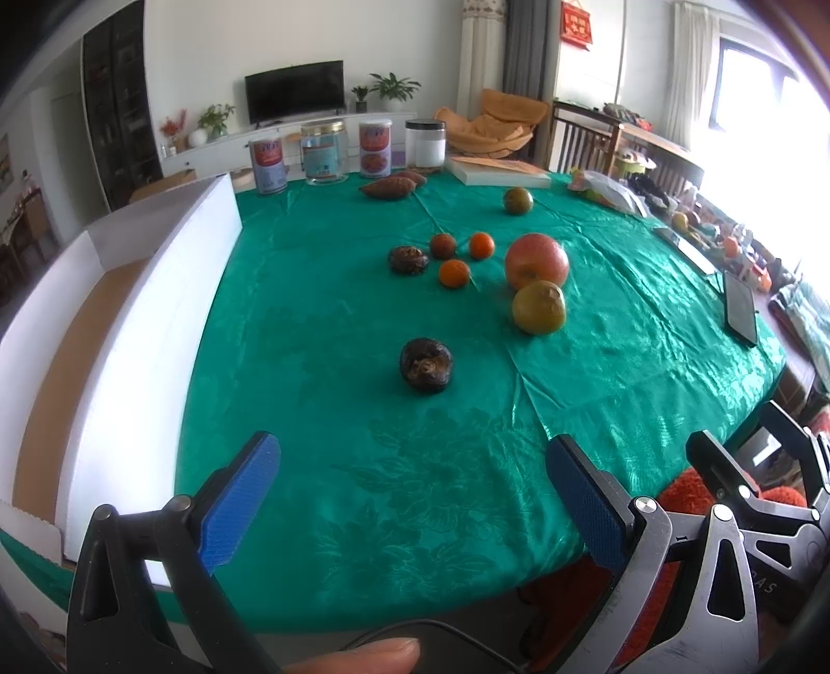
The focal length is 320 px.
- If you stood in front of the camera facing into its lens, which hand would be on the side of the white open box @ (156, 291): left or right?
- right
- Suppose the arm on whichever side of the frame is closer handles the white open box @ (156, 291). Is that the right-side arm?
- no
